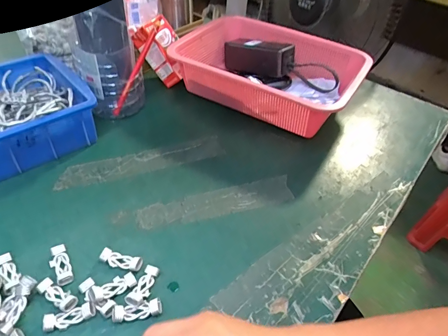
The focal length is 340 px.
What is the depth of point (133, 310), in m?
0.32
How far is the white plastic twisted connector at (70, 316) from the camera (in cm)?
31.9
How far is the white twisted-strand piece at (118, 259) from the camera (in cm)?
36.3
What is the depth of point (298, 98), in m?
0.55
